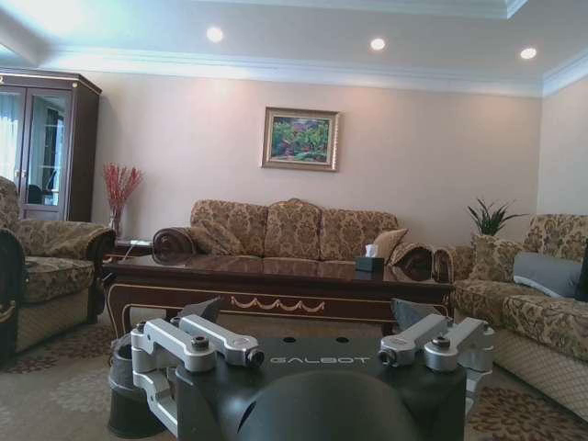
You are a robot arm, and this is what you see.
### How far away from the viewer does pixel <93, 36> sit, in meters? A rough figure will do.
About 3.4 metres from the camera.

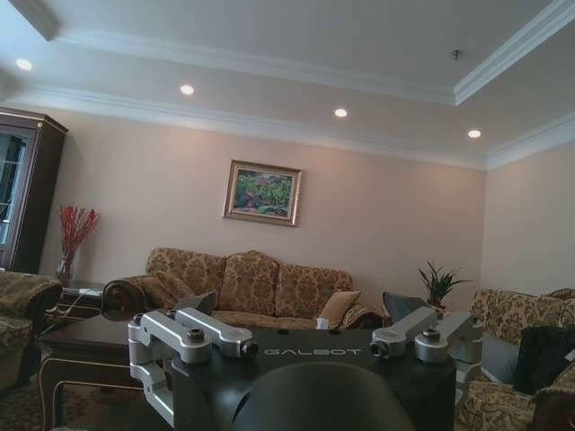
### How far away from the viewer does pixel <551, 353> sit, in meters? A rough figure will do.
About 1.6 metres from the camera.

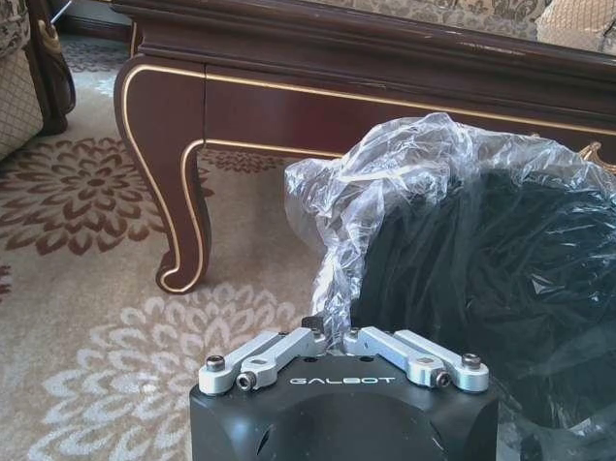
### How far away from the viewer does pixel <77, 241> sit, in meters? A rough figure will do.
About 0.8 metres from the camera.

